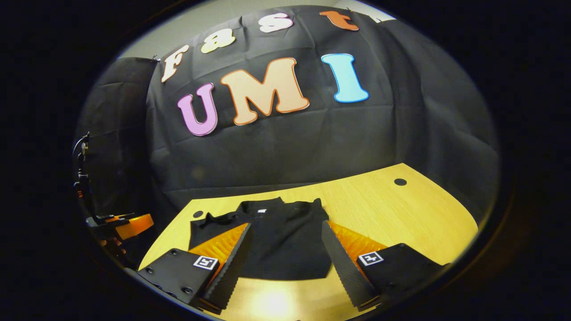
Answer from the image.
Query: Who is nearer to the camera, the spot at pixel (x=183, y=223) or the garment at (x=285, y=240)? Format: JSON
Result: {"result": "garment at (x=285, y=240)"}
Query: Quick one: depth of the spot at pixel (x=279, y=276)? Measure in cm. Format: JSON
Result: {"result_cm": 23.1}
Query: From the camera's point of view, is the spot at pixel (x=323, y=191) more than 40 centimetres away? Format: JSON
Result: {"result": true}
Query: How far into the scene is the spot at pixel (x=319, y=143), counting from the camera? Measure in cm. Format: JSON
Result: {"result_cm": 61.9}
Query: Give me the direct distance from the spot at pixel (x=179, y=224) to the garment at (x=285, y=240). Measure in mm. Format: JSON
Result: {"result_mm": 443}
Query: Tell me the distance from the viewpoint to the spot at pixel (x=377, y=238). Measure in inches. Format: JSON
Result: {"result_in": 10.5}
